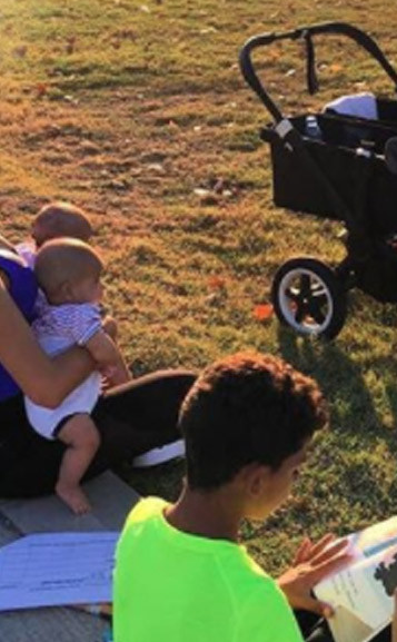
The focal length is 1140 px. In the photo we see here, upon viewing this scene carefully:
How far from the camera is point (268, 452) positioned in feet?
6.76

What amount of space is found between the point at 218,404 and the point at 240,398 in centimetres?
4

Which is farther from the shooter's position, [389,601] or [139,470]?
[139,470]

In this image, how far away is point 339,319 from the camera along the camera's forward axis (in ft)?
14.8

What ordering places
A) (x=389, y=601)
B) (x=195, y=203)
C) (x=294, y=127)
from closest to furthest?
(x=389, y=601)
(x=294, y=127)
(x=195, y=203)

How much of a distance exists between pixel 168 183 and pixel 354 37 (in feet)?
6.23

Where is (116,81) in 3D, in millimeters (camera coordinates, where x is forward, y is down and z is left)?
(8527, -1802, 622)

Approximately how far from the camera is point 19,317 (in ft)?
10.6

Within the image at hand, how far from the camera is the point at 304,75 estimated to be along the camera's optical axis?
8.38 meters

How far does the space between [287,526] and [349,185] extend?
1.44 metres

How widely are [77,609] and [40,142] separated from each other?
4.49m

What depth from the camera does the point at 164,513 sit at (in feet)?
7.13

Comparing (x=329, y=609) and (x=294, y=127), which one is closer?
(x=329, y=609)

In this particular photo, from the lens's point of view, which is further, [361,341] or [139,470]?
[361,341]

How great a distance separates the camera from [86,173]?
261 inches

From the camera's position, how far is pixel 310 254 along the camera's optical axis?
5374 mm

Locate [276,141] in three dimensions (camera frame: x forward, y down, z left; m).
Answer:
(4.48, -0.71, -0.31)

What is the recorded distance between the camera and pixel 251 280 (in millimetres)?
5189

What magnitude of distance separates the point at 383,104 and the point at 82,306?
6.16 ft

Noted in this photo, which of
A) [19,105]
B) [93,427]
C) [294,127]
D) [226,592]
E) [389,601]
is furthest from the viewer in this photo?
[19,105]

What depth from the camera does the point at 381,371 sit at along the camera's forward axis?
435cm

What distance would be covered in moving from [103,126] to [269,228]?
2.18m

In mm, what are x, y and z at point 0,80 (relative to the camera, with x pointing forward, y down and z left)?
(8680, -1838, 1516)
